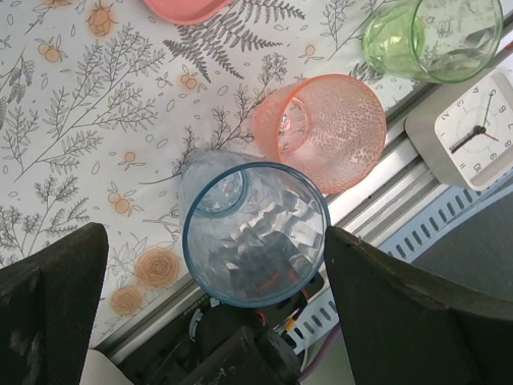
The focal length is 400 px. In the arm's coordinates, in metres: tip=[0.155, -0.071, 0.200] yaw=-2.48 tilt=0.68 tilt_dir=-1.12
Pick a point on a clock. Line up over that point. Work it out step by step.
Clock: pixel (477, 126)
Going straight down, the gripper lands at: (196, 197)
Offset right in the picture ≈ 0.265 m
Offset up in the picture ≈ 0.026 m
Picture right, in the arm's axes = (cos(yaw), sin(yaw)) = (cos(-2.48), sin(-2.48)) = (-0.789, -0.614)
Picture up, in the arm's axes = (-sin(yaw), cos(yaw)) = (0.614, -0.789)
Move = offset right × picture right + offset up × picture up = 0.265 × (-0.789, -0.614) + 0.026 × (0.614, -0.789) = (-0.193, -0.183) m
Goal = tip + move = (0.155, -0.071) + (-0.193, -0.183) = (-0.038, -0.254) m
Distance to move = √((-0.193)² + (-0.183)²) = 0.266 m
Lined up before moving (within 0.02 m)? 0.266 ≥ 0.02, so no
